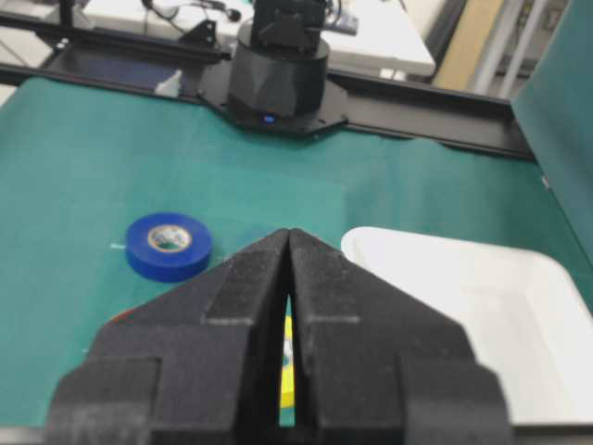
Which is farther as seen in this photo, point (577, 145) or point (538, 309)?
point (577, 145)

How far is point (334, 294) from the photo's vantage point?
0.309 ft

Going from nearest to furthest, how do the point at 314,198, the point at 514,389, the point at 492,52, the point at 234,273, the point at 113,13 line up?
the point at 234,273
the point at 514,389
the point at 314,198
the point at 113,13
the point at 492,52

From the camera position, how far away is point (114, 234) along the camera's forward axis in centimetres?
54.2

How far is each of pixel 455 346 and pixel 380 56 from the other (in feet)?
3.691

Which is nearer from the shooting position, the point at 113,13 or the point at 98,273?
the point at 98,273

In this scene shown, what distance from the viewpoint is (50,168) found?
1.973ft

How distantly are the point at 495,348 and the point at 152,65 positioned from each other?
58.2cm

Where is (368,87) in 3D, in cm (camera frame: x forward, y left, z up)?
(88.8, -11.2, 21.1)

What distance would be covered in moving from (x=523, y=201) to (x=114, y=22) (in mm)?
722

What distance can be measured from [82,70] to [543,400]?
2.150ft

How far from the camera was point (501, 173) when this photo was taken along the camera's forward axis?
30.20 inches

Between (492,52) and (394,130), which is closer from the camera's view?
(394,130)

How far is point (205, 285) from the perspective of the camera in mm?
102

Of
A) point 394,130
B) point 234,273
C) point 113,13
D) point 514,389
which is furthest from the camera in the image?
point 113,13

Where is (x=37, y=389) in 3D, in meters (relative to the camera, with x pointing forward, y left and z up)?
(0.406, 0.172, -0.108)

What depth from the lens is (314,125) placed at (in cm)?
73.9

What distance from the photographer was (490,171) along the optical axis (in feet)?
2.512

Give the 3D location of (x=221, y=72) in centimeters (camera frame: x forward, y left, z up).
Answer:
(80.9, 9.5, 21.2)

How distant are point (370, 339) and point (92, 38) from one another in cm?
87.8

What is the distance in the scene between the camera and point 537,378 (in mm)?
500

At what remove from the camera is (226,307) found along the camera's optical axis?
3.59 inches

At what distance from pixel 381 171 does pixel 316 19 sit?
191 millimetres
